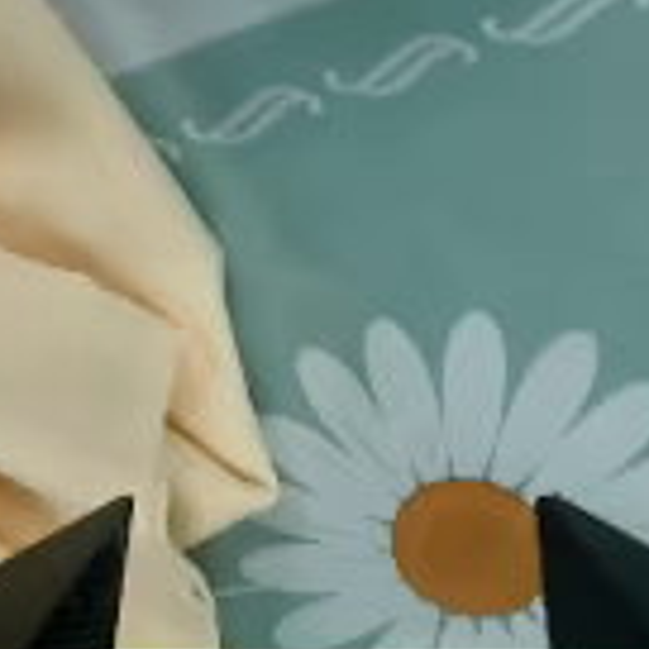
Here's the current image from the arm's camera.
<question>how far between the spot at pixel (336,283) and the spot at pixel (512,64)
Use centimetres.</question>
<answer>6.2 cm</answer>
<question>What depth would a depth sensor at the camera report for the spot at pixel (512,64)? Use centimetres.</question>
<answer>22.5 cm</answer>
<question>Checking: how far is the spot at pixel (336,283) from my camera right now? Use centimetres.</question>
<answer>24.8 cm</answer>
